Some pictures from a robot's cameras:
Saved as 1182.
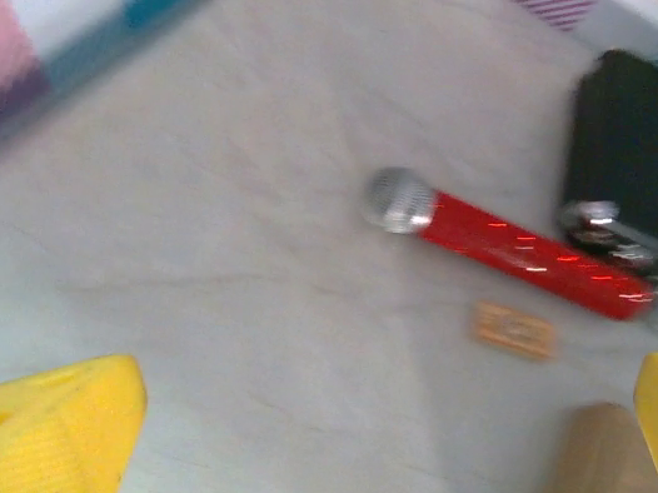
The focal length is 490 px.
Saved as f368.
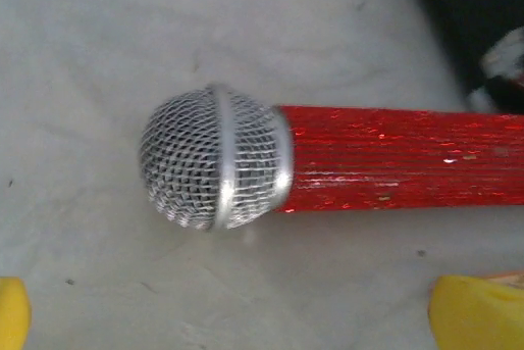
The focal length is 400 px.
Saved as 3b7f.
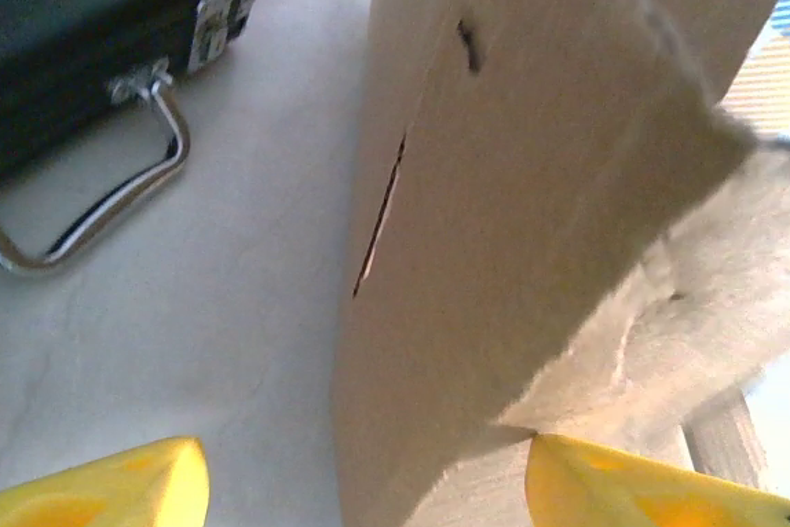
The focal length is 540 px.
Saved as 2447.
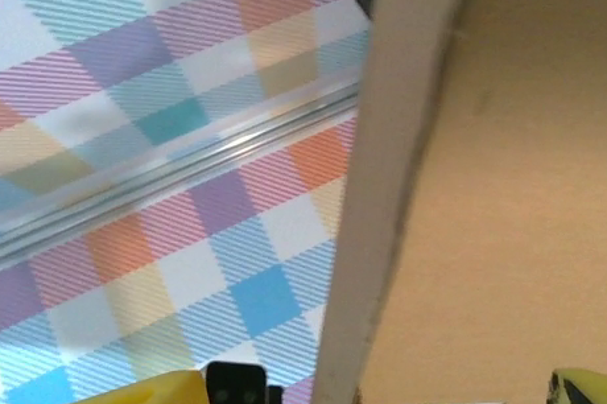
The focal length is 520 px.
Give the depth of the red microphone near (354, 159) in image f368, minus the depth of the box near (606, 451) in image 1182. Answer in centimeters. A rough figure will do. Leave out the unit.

-18

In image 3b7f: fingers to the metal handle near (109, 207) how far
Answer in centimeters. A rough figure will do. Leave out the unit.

17

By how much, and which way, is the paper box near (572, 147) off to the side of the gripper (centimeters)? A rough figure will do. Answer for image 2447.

right by 6

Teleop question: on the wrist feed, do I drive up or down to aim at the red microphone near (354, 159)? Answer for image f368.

up

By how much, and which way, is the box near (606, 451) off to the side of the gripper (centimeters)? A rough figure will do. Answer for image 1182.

right by 14

